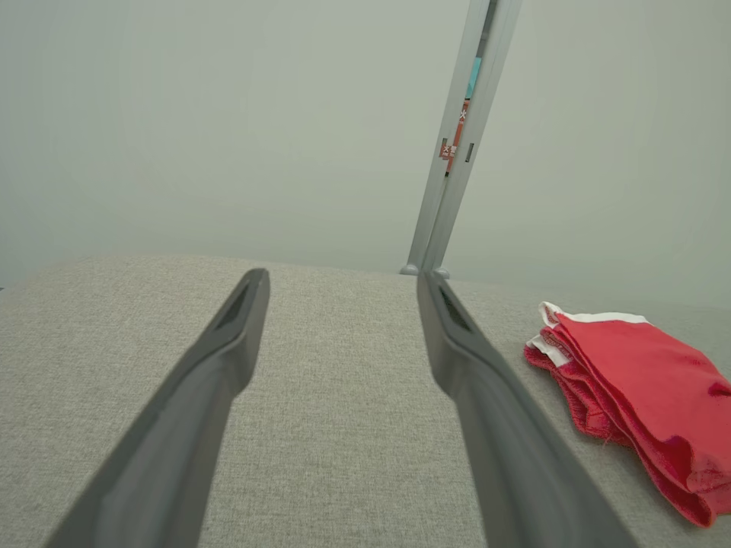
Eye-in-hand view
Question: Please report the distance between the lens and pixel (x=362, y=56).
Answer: Roughly 60.1 centimetres from the viewpoint.

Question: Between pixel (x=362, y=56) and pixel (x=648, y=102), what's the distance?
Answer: I'd say 52.0 centimetres.

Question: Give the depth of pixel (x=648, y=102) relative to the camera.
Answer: About 68.5 centimetres from the camera.

